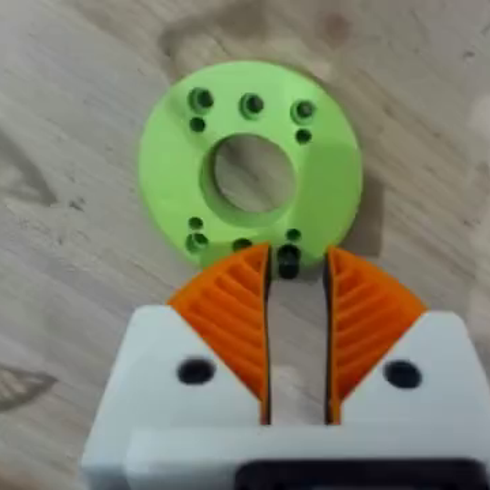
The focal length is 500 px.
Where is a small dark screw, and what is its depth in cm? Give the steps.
Pixel: (289, 262)
Edges: (288, 244), (288, 278)
Span in the image = 278 - 244 = 34 px
Actual span ≈ 1.4 cm
Distance = focal length · actual span / span in the image = 500 · 1.4 / 34 = 20.6 cm
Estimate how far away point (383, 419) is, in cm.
10.8
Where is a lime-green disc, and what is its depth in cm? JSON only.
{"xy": [251, 155], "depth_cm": 21.0}
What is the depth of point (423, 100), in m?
0.200
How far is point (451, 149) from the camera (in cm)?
20.7
